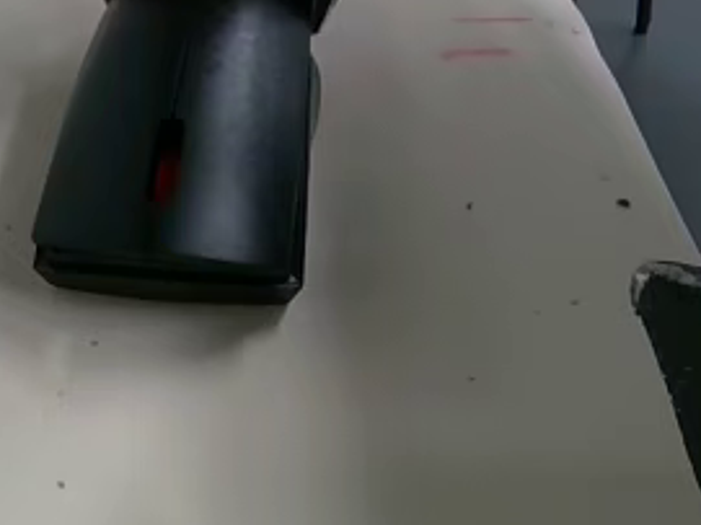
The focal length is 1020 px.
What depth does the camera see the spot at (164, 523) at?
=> That's 17.6 cm.
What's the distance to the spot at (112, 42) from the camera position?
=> The spot at (112, 42) sits about 23.3 cm away.
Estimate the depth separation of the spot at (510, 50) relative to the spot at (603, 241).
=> The spot at (510, 50) is farther by 6.1 cm.
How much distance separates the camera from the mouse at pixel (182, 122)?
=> It's 21.5 cm away.
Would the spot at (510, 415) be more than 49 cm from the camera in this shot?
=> no
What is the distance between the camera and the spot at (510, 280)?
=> About 22.9 cm from the camera.
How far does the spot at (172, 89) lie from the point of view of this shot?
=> That's 22.0 cm.
